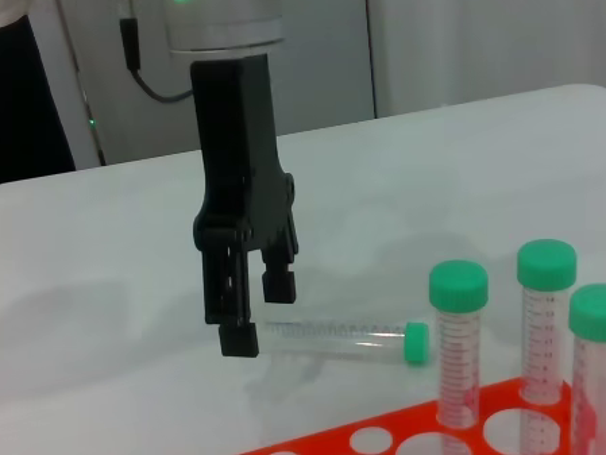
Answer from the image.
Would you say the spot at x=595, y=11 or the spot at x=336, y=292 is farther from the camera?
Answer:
spot at x=595, y=11
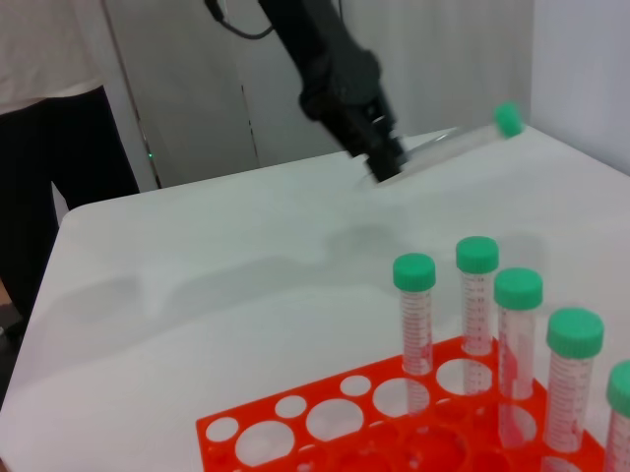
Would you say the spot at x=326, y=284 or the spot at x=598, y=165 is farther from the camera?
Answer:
spot at x=598, y=165
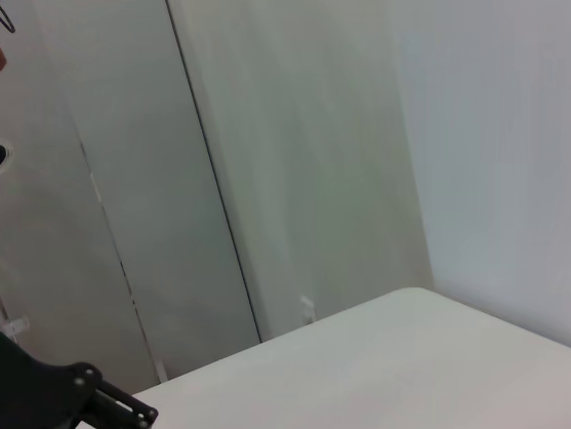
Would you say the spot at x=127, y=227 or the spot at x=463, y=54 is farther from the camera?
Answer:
spot at x=127, y=227
